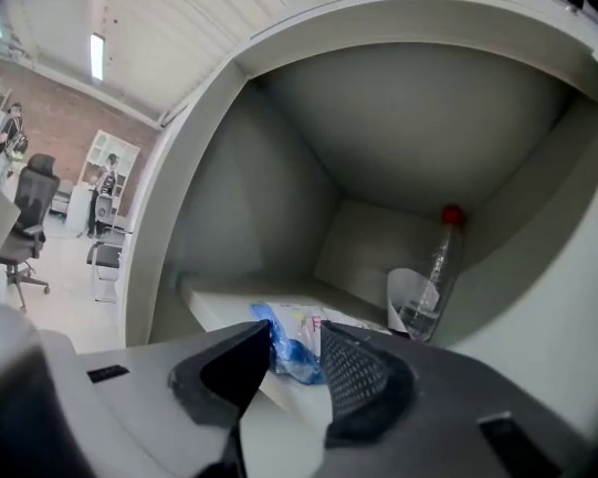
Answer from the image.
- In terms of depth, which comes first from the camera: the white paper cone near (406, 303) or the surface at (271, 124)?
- The surface at (271, 124).
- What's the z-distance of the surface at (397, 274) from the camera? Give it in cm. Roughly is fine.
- ~27 centimetres.
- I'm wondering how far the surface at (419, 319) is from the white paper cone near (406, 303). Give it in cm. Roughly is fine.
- ~3 centimetres.
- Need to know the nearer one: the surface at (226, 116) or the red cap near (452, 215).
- The surface at (226, 116).
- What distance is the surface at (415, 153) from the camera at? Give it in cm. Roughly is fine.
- ~16 centimetres.
